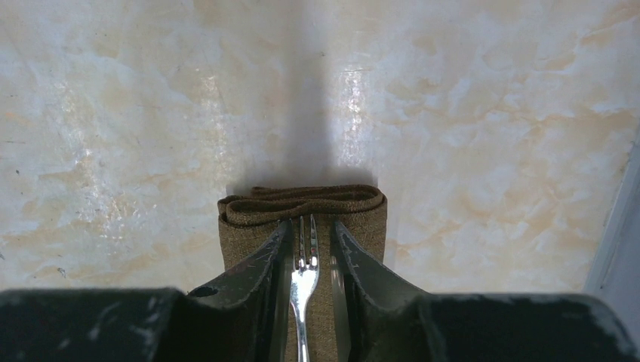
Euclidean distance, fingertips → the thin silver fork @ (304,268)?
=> 2.2 cm
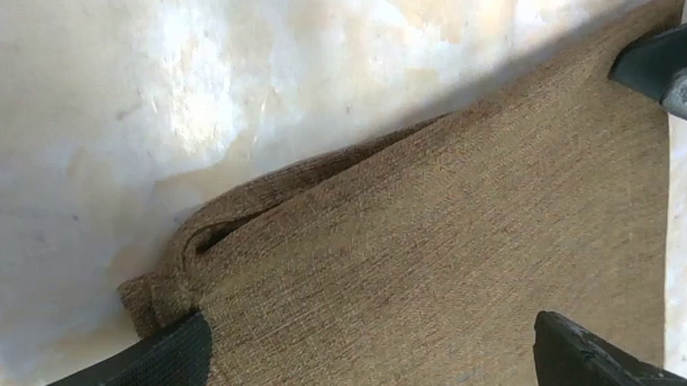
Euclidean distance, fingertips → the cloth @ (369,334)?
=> 4.4 cm
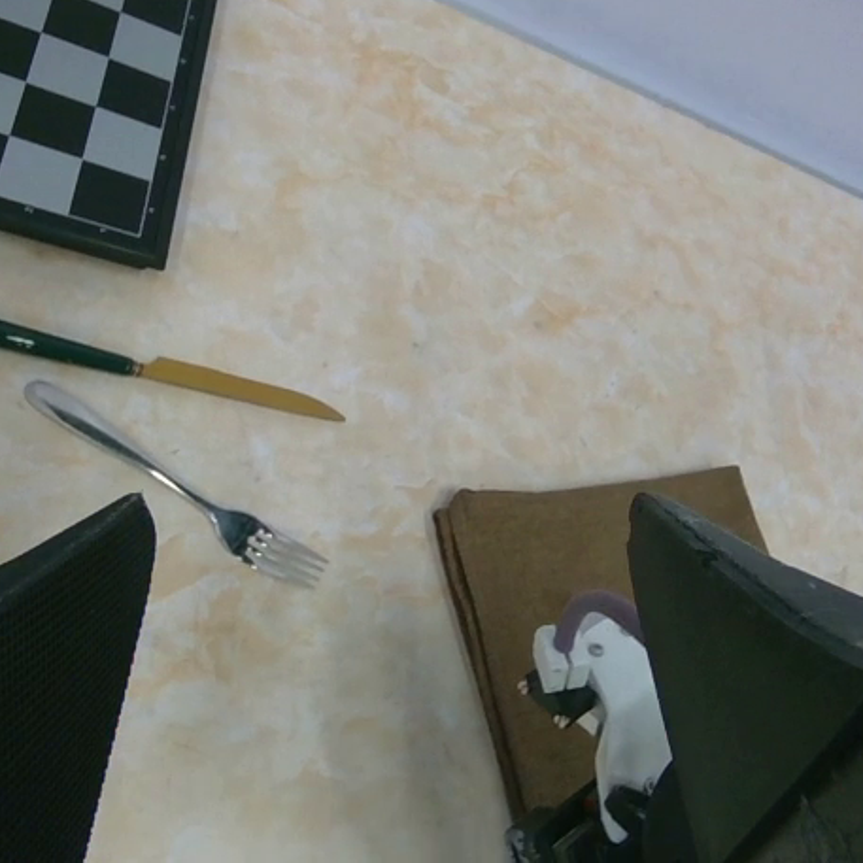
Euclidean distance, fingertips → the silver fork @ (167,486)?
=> 27.4 cm
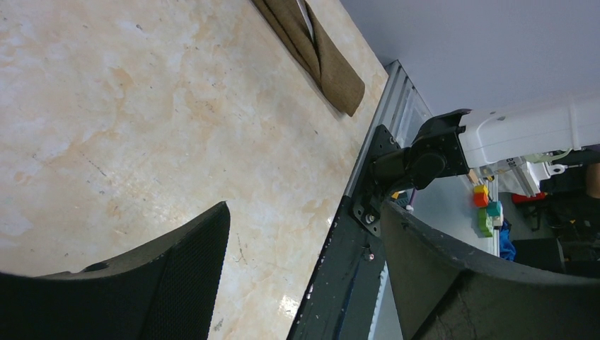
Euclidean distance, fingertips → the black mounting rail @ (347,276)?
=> 27.7 cm
